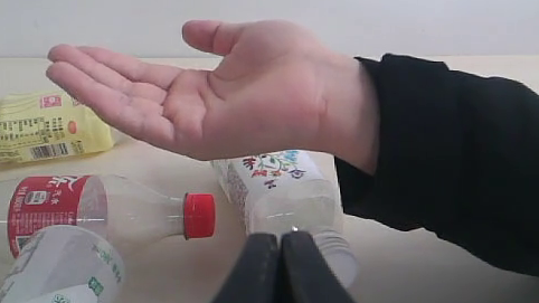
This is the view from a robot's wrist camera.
Tell me the sideways offset of the dark sleeve relative to the end effector. Roughly is fine. Tell me briefly.
Maybe 11 cm right.
hmm, the red cap... left of my hand or right? Tell me briefly.
Left for the red cap.
Estimate how far the yellow bottle sits to the left or right of the gripper tips. Roughly is fine. Tell me briefly.
Should be 21 cm left.
Am I, at my fingertips, closer than 20 cm to the printed label near (46, 200)? True or false?
False.
Along the gripper's pointing direction, how far is the fingertip plane from the yellow bottle? Roughly is fine. Tell me briefly.
34 cm ahead.
